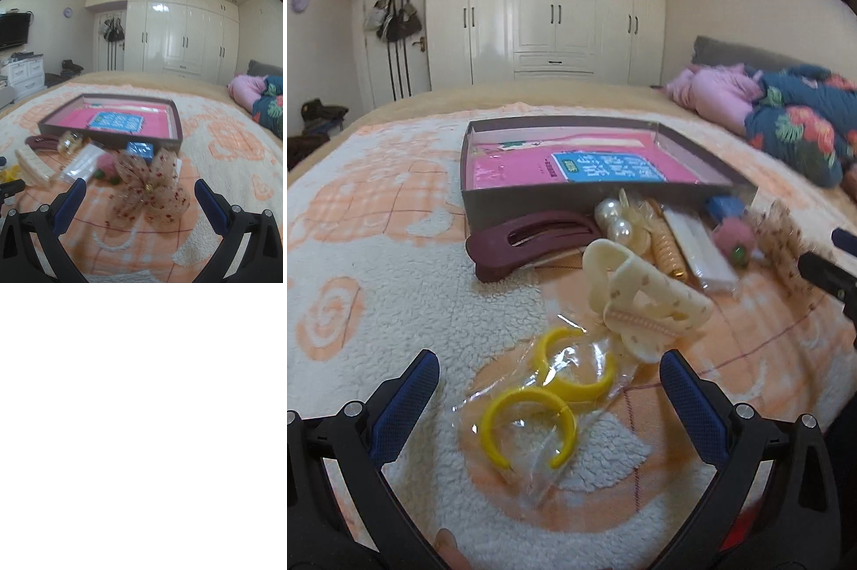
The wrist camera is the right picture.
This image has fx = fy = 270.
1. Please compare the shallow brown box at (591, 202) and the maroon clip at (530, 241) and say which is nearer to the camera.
The maroon clip is closer.
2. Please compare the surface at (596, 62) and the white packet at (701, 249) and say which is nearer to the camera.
The white packet at (701, 249) is closer.
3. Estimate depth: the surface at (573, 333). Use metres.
I'd say 0.130 metres.
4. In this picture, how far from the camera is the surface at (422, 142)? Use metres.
0.346 metres.
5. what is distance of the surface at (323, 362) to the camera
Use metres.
The camera is 0.100 metres from the surface at (323, 362).
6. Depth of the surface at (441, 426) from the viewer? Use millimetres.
Estimated at 96 millimetres.
